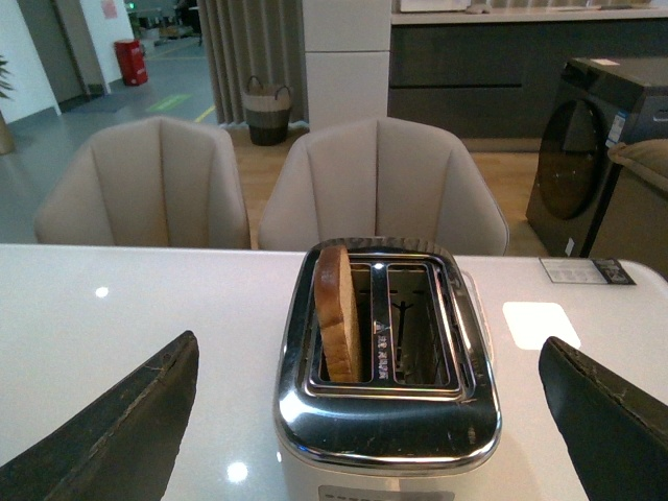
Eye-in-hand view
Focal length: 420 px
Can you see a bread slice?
Yes.
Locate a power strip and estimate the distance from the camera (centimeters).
Power strip not visible.
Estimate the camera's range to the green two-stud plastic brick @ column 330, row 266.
Not in view.
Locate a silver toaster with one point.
column 387, row 397
